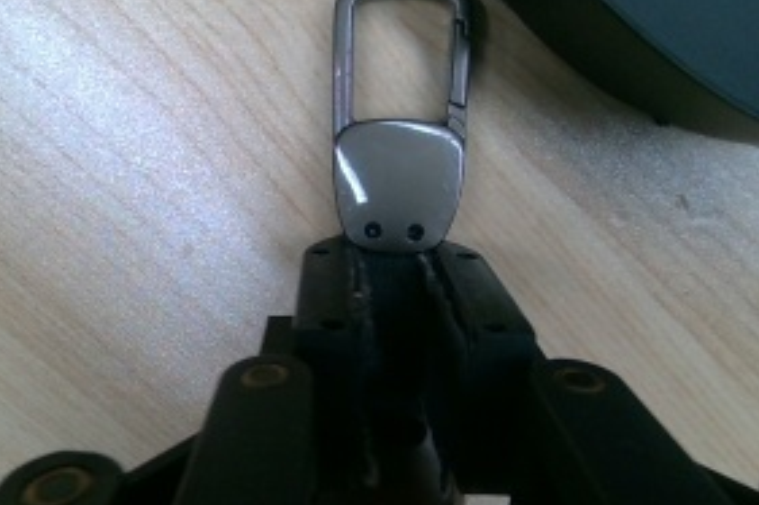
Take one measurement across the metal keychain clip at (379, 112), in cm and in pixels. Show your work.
True size ≈ 2.1 cm
Edge pixels: (333, 111), (465, 114)
Size in pixels = √((465 − 333)² + (114 − 111)²) = 132 px
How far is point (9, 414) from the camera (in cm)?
11.6
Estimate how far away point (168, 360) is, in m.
0.11
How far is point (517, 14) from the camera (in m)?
0.09
